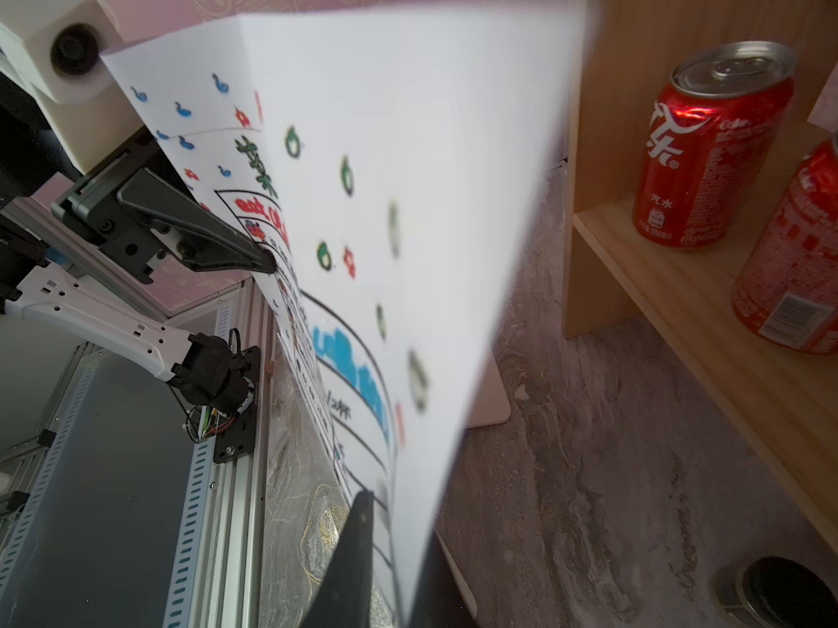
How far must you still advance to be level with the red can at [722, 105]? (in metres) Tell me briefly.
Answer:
0.165 m from the fingertips.
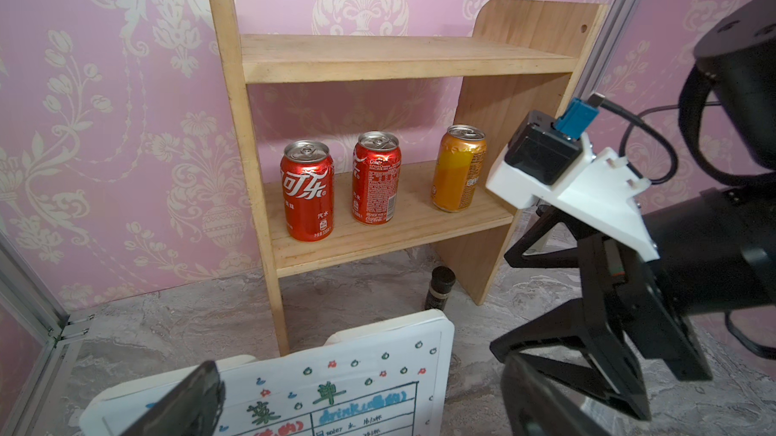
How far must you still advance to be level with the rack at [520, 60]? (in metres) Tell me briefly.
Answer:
0.285 m from the fingertips.
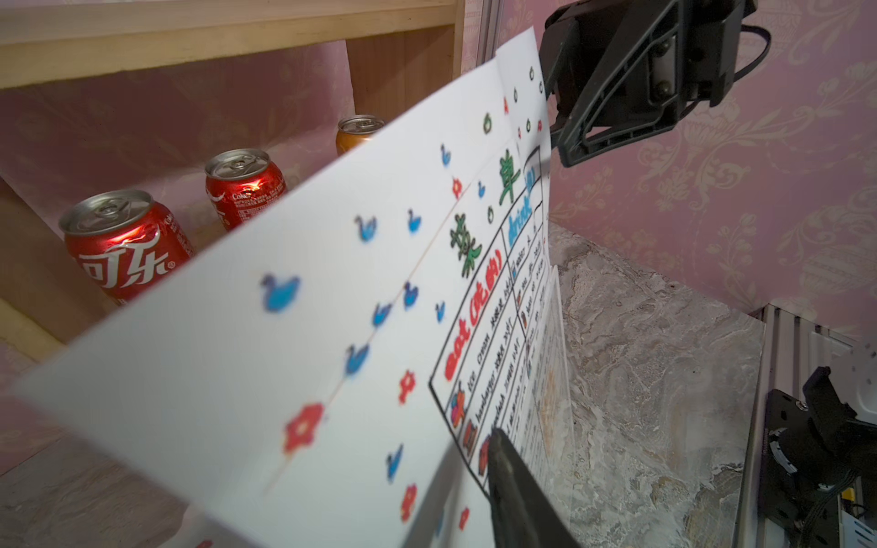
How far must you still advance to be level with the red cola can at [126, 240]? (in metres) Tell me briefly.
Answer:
0.140 m from the fingertips.
